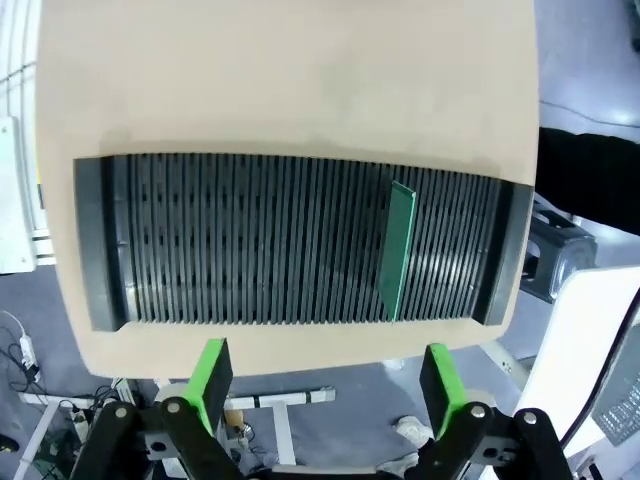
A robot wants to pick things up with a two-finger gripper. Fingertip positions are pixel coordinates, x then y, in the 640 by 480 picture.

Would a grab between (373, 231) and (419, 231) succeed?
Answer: Yes

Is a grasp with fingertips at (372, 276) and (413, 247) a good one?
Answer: Yes

